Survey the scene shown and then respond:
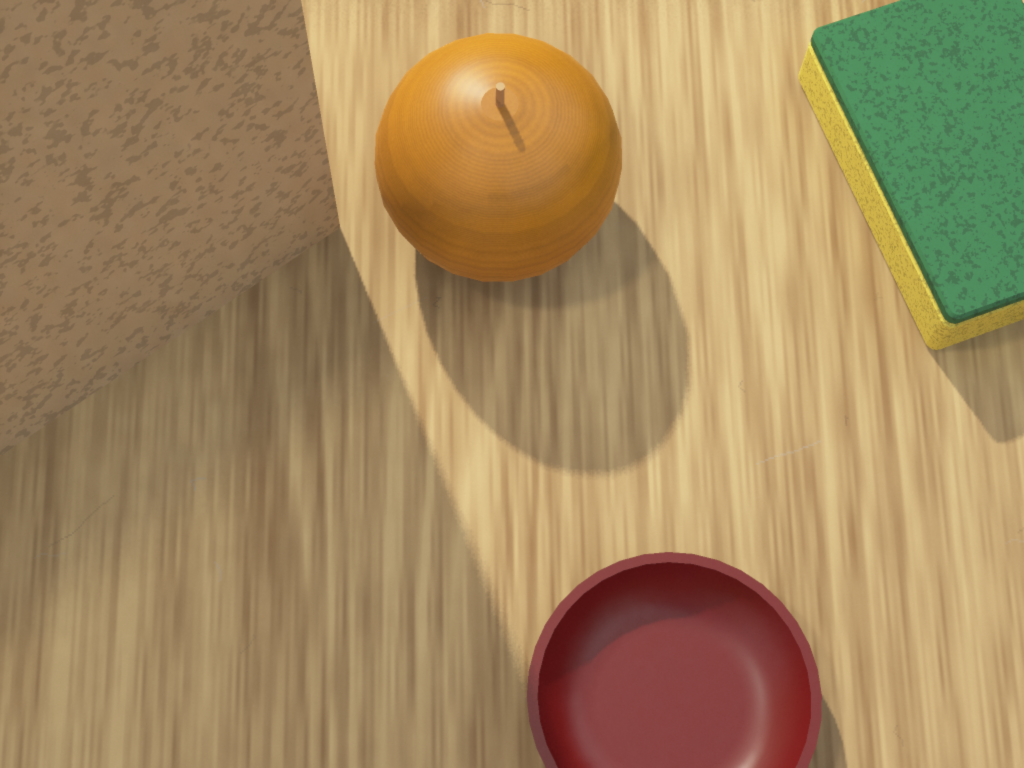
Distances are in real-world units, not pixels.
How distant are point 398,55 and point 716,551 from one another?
19.3cm

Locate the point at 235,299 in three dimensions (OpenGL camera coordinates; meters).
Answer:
(-0.086, 0.026, -0.560)

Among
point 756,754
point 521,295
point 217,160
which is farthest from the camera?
point 521,295

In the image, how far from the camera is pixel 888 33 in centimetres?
56.2

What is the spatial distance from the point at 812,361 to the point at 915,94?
88 mm

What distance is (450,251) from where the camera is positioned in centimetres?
52.2

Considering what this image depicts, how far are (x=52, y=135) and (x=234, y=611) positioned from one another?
6.62 inches

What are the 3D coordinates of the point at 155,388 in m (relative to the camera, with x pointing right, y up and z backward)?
(-0.109, -0.001, -0.550)

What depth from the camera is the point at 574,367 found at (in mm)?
555

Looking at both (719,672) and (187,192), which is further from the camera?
(719,672)

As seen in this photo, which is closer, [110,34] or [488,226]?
[110,34]

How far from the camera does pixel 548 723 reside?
507mm

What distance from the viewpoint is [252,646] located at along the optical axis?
1.721ft

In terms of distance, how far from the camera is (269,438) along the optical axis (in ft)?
1.790

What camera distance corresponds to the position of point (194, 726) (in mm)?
517

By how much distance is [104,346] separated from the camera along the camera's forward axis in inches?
20.77

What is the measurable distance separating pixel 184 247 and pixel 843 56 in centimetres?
21.2
